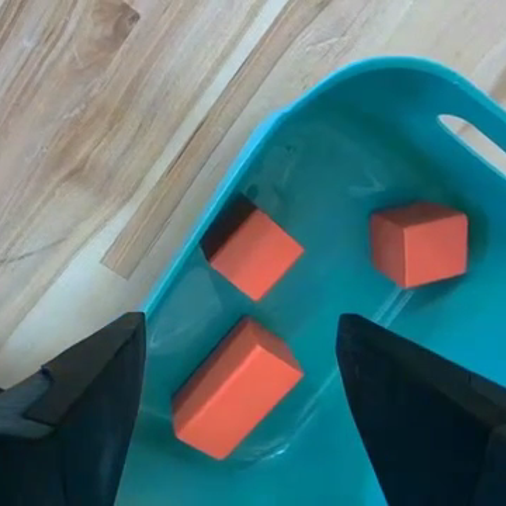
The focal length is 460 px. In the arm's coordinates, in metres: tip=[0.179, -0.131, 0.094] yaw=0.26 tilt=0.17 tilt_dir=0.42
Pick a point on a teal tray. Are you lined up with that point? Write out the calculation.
Teal tray: pixel (356, 153)
Going straight down, the gripper lands at: (190, 223)
Offset right in the image ≈ 0.078 m
Offset up in the image ≈ 0.031 m
Image right, in the arm's axes = (cos(yaw), sin(yaw)) = (cos(0.26), sin(0.26)) = (0.966, 0.257)
Image up, in the arm's axes = (-sin(yaw), cos(yaw)) = (-0.257, 0.966)
Move = offset right × image right + offset up × image up = 0.078 × (0.966, 0.257) + 0.031 × (-0.257, 0.966) = (0.067, 0.050) m
Goal = tip + move = (0.179, -0.131) + (0.067, 0.050) = (0.246, -0.081) m
Length of the move = √(0.067² + 0.050²) = 0.084 m
Lined up (within 0.02 m)? 0.084 ≥ 0.02, so no
